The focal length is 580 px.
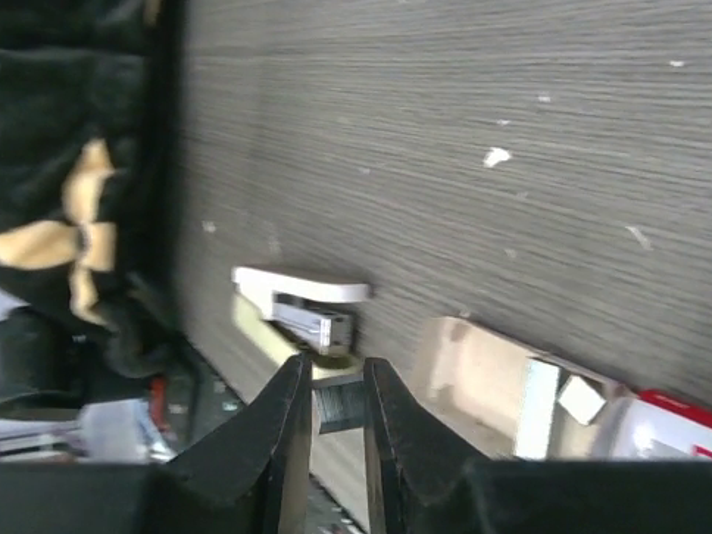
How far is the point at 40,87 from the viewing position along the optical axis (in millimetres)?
438

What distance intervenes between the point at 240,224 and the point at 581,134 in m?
0.26

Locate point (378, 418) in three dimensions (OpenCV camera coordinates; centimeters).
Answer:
(0.4, 2.6, 9.9)

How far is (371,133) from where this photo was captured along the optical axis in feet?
0.94

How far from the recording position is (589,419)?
0.18 meters

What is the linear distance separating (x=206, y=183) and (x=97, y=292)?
4.74 inches

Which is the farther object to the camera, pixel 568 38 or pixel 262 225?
pixel 262 225

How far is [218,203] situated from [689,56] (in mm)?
332

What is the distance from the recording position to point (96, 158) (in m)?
0.45

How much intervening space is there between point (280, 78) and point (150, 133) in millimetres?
172

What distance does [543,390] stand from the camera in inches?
7.73

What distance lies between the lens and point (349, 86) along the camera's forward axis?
0.30m

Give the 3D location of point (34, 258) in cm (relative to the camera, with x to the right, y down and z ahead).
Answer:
(-25.1, -0.7, 44.6)

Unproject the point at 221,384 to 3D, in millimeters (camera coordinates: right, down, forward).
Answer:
(-101, 88, 428)

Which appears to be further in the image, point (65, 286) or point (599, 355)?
point (65, 286)

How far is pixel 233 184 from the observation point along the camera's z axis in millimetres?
413

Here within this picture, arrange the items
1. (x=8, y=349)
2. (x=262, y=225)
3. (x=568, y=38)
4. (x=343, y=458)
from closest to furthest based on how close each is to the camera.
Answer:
1. (x=568, y=38)
2. (x=343, y=458)
3. (x=262, y=225)
4. (x=8, y=349)

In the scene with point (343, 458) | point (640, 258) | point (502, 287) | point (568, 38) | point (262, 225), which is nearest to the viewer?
point (640, 258)

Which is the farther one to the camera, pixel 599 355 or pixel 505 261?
pixel 505 261

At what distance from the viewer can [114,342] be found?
0.47 m

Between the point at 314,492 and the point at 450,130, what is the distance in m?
0.21

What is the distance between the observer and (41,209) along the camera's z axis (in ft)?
1.46

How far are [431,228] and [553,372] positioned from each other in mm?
85
